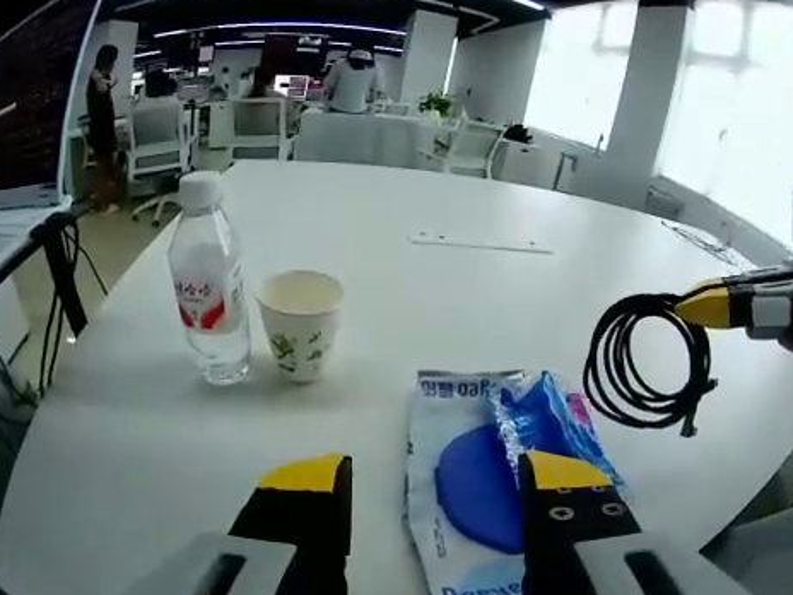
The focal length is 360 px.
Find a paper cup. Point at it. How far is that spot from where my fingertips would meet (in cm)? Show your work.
Where the fingertips would meet: at (429, 439), depth ≈ 12.4 cm
Paper cup: at (299, 324), depth ≈ 25.9 cm
Forward = object depth - fingertip depth = 25.9 - 12.4 = 13.5 cm
Right of the fingertips ≈ -10.0 cm
Down from the fingertips ≈ -3.2 cm
Distance = √(forward² + right² + down²) = √(13.5² + (-10.0)² + (-3.2)²) = 17.1 cm
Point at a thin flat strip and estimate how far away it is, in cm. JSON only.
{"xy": [477, 241], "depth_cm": 66.9}
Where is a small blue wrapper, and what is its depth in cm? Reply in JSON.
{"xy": [554, 419], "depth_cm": 26.6}
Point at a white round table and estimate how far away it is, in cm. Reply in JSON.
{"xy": [392, 269], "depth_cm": 51.4}
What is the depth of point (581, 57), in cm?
330.2
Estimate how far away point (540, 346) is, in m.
0.417
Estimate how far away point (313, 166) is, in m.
0.983
